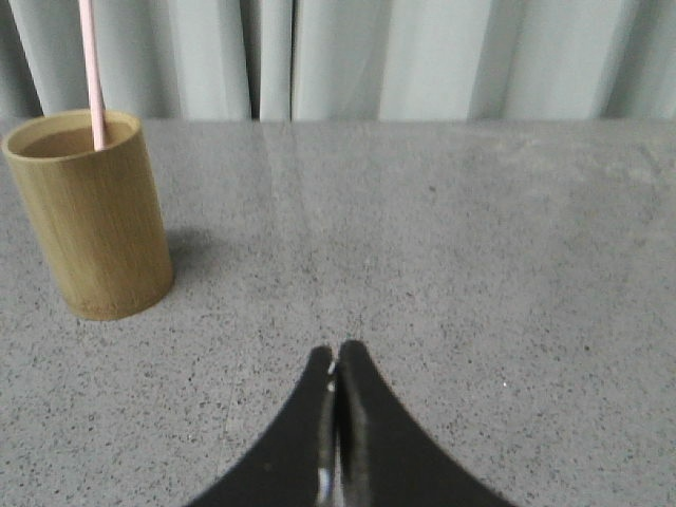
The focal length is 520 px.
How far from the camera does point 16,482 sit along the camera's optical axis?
10.77 inches

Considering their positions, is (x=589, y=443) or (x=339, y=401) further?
(x=589, y=443)

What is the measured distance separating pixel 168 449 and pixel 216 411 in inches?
1.29

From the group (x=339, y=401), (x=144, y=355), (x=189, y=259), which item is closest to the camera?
(x=339, y=401)

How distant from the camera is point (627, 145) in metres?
0.623

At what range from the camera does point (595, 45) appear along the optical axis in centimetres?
64.7

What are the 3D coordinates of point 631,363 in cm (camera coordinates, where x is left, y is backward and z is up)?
(-19.3, -34.2, -8.0)

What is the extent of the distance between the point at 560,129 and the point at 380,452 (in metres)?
0.677

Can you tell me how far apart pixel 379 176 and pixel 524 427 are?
0.315 m

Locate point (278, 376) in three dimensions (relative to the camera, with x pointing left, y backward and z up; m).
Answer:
(0.036, -0.332, -0.086)

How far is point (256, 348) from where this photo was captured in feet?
1.153

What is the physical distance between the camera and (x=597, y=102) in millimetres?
688

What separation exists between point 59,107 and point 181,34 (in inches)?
7.72

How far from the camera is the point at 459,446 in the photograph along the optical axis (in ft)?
0.959

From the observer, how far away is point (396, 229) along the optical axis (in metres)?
0.472

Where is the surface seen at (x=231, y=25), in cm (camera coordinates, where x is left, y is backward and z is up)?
(12.3, -62.6, 25.8)

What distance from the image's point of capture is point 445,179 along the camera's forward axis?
552 mm

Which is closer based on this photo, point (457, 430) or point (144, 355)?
point (457, 430)

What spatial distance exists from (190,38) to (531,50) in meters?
0.429

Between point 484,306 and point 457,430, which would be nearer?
point 457,430

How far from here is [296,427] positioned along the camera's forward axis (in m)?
0.079

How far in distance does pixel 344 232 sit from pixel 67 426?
0.851 ft

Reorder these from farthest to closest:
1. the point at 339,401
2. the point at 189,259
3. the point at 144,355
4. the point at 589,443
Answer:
the point at 189,259, the point at 144,355, the point at 589,443, the point at 339,401
